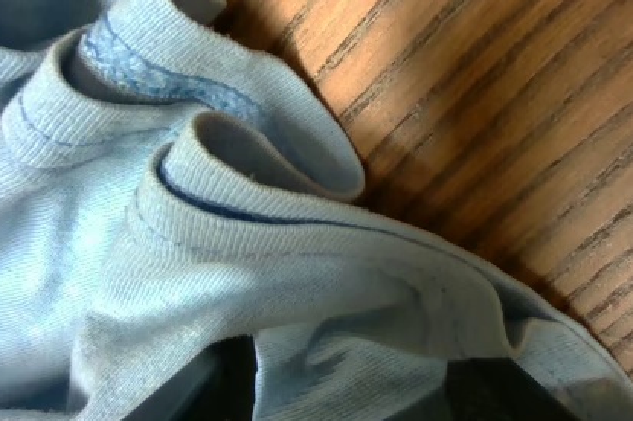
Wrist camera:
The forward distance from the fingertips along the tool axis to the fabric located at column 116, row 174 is 1.0 cm.
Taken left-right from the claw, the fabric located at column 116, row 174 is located 4.3 cm to the left.
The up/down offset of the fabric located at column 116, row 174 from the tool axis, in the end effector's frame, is 3.4 cm up.
